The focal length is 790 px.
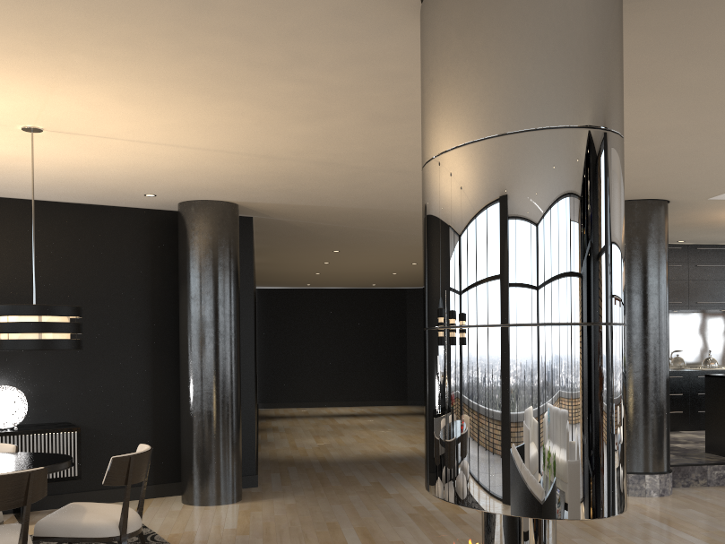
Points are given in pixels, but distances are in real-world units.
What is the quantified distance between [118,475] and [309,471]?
4.46m

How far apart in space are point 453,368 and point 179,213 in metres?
5.14

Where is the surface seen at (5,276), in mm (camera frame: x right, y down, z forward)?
(-3081, 45, 6915)

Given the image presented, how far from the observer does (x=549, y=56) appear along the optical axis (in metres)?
2.45

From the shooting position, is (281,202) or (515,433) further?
(281,202)

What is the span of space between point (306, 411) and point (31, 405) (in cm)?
1019

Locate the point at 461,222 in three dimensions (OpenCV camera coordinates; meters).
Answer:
(0.32, -0.16, 2.62)

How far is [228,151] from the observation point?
542 cm

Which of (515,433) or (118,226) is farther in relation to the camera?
(118,226)

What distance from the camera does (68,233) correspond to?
23.6ft

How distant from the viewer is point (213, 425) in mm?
6998

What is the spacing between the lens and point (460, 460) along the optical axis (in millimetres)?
2558

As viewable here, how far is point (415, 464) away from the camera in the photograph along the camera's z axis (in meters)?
9.19

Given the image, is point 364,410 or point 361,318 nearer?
point 364,410

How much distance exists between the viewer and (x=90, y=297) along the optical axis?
7.24 meters

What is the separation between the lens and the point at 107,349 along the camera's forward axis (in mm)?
7270

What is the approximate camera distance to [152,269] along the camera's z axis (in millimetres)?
7553

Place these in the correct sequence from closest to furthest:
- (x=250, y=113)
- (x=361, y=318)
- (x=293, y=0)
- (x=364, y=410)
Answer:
(x=293, y=0) → (x=250, y=113) → (x=364, y=410) → (x=361, y=318)

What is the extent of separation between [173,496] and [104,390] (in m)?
1.21

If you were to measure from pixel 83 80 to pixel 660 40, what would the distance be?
2699mm

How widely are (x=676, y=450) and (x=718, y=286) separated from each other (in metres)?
3.01

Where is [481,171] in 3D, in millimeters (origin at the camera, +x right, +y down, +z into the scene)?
(380, -317, 2555)

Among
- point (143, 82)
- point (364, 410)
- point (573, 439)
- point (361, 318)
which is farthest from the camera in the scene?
point (361, 318)
